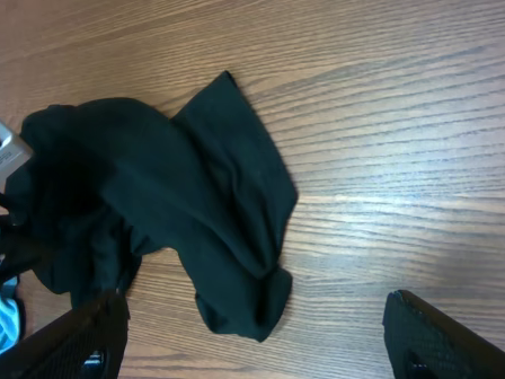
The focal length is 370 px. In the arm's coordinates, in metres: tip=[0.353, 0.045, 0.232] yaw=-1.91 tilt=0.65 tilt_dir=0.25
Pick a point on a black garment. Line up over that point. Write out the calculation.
Black garment: at (139, 182)
Spot straight below the gripper: (365, 240)
Offset right in the image ≈ -0.212 m
Offset up in the image ≈ 0.054 m
Image right, in the arm's axes = (cos(yaw), sin(yaw)) = (cos(-1.91), sin(-1.91)) = (-0.333, -0.943)
Image up, in the arm's axes = (-sin(yaw), cos(yaw)) = (0.943, -0.333)
Move = offset right · image right + offset up · image up = -0.212 · (-0.333, -0.943) + 0.054 · (0.943, -0.333) = (0.122, 0.182) m
Goal = tip + move = (0.353, 0.045) + (0.122, 0.182) = (0.475, 0.227) m
Length of the move = √(0.122² + 0.182²) = 0.219 m
Lined up already (within 0.02 m)? 0.219 ≥ 0.02, so no
